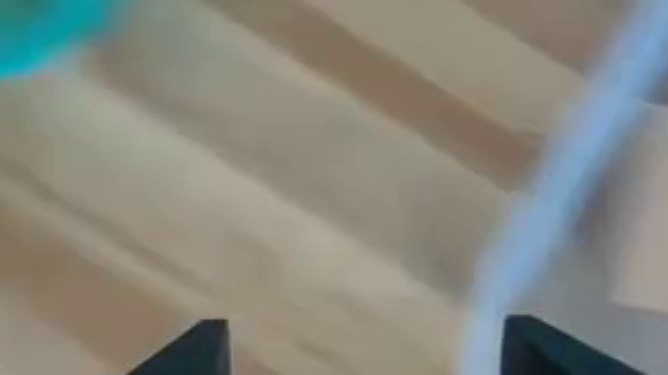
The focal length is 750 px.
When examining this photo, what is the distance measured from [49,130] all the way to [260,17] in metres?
0.087

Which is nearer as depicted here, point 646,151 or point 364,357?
point 646,151

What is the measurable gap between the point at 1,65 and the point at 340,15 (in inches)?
4.29

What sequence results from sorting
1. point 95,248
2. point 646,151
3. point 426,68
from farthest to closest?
1. point 95,248
2. point 426,68
3. point 646,151

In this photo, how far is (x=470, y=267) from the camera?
0.268 m

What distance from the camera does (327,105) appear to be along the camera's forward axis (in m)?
0.260

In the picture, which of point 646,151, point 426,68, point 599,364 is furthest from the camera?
point 426,68

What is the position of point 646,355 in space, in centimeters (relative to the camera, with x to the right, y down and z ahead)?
(11.1, 6.0, 26.9)

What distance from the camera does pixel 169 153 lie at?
268mm

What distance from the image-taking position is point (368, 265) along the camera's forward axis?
271 millimetres

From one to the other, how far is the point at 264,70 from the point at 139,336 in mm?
112

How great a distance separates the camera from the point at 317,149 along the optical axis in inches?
10.38

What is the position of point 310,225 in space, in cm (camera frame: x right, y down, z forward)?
(-0.9, 1.4, 27.0)

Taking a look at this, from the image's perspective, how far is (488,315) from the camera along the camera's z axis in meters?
0.272

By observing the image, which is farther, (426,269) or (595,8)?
(426,269)

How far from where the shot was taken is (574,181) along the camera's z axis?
258 mm

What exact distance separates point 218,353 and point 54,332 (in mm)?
217

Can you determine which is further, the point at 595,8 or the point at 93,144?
the point at 93,144

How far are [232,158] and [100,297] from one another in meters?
0.075

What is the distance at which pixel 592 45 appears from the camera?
9.82 inches

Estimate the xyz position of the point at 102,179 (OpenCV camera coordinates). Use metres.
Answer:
(-0.085, -0.003, 0.271)

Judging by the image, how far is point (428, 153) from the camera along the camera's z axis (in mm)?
261

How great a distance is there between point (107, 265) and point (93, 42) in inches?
3.20
